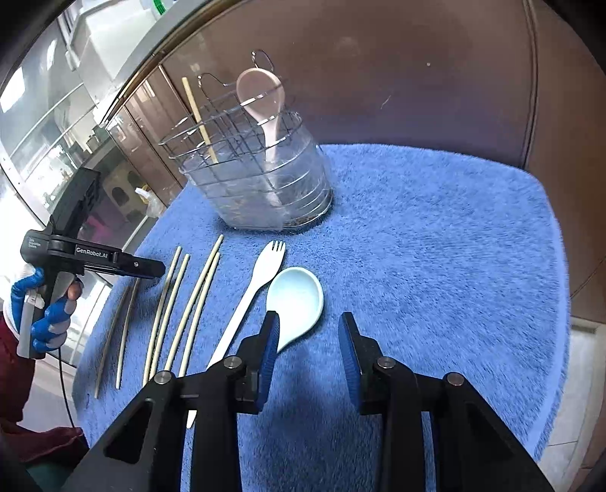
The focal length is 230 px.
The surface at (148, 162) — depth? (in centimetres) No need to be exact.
59 centimetres
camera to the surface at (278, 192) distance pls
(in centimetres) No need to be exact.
19 centimetres
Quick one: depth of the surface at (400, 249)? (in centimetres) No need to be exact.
18 centimetres
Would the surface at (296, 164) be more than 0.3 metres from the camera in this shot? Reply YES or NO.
NO
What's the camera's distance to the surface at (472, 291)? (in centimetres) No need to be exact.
14 centimetres
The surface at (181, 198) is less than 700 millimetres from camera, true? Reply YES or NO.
YES
